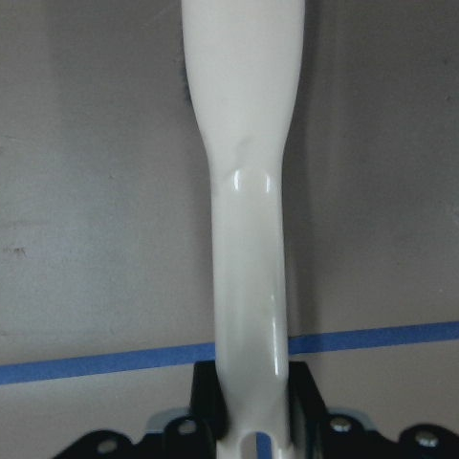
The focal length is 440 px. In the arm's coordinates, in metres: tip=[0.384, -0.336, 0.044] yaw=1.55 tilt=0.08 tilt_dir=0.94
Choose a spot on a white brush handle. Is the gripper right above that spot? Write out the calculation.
White brush handle: pixel (241, 43)
Going straight down, the gripper lands at: (249, 389)
Gap right in the picture ≈ -0.001 m
Gap up in the picture ≈ 0.118 m
Picture right, in the arm's axes = (cos(yaw), sin(yaw)) = (cos(1.55), sin(1.55)) = (0.021, 1.000)
Picture up, in the arm's axes = (-sin(yaw), cos(yaw)) = (-1.000, 0.021)
Move = gap right × picture right + gap up × picture up = -0.001 × (0.021, 1.000) + 0.118 × (-1.000, 0.021) = (-0.118, 0.001) m
New position = tip + move = (0.384, -0.336) + (-0.118, 0.001) = (0.266, -0.335) m
Length of the move = √((-0.118)² + 0.001²) = 0.118 m
Lined up (within 0.02 m)? 0.118 ≥ 0.02, so no
